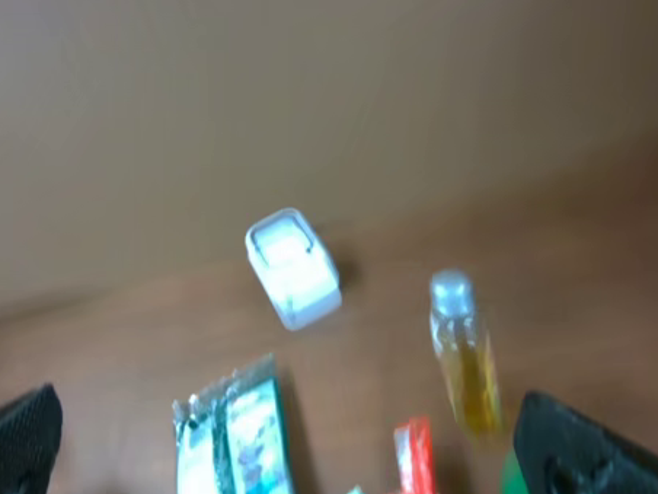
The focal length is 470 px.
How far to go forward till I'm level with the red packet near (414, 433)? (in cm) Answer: Approx. 23.1 centimetres.
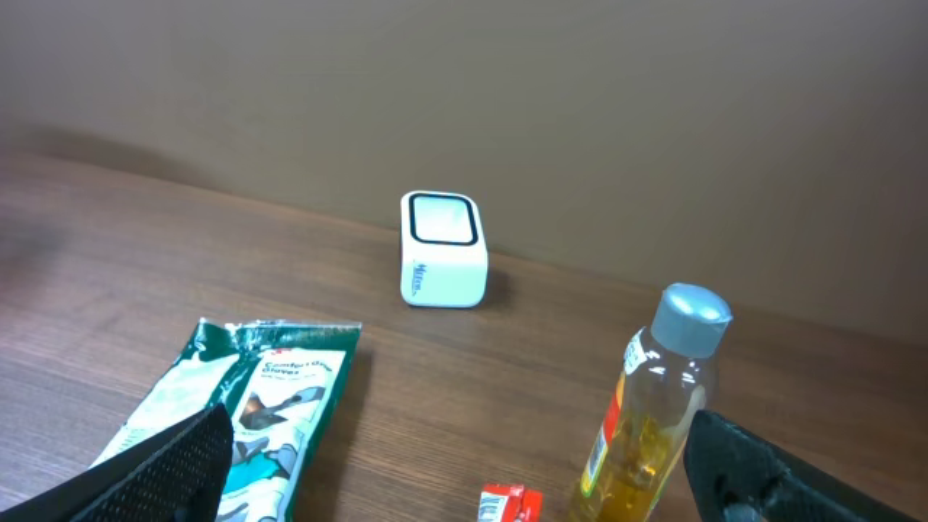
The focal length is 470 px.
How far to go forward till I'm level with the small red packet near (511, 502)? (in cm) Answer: Approx. 10.2 centimetres.
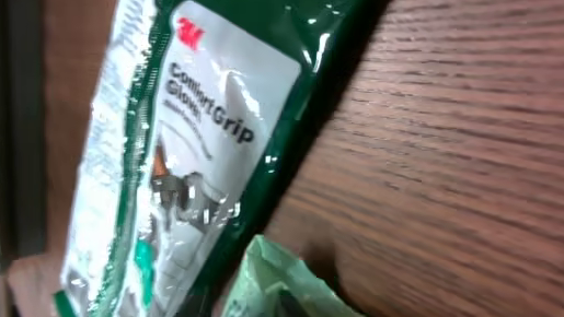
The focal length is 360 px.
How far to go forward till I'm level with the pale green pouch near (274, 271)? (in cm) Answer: Approx. 0.6 centimetres.
